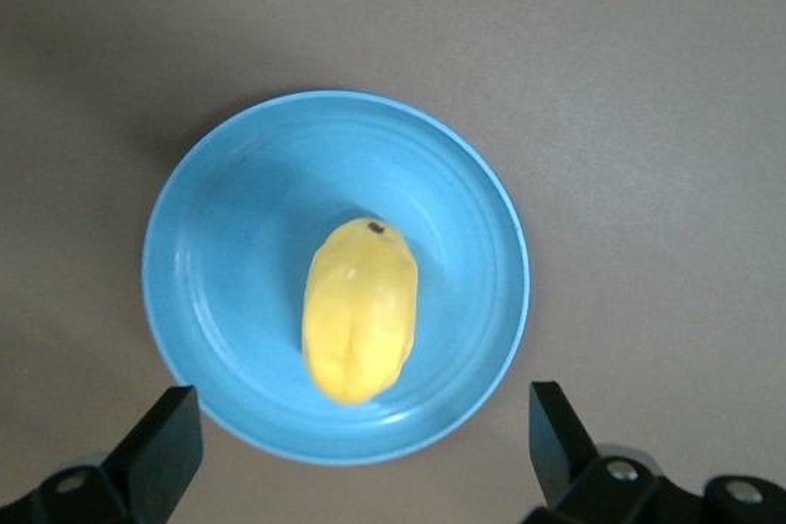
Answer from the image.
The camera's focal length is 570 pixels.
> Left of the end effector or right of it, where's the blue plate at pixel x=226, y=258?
To reach the blue plate at pixel x=226, y=258, the hand has to go left.
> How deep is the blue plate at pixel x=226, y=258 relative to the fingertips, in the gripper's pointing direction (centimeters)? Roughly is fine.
The blue plate at pixel x=226, y=258 lies ahead of the gripper tips, along the gripper axis, by 14cm.
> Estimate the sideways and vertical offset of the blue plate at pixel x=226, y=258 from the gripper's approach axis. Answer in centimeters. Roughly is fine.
The in-plane displacement from the gripper axis to the blue plate at pixel x=226, y=258 amounts to 8cm left and 2cm up.
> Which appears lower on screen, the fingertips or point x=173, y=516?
Point x=173, y=516 is lower in the picture.
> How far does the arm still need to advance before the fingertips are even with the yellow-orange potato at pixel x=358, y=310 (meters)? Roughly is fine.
The along-axis distance from the fingertips to the yellow-orange potato at pixel x=358, y=310 works out to 0.08m.
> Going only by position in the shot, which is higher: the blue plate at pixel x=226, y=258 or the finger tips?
The blue plate at pixel x=226, y=258 is higher in the shot.
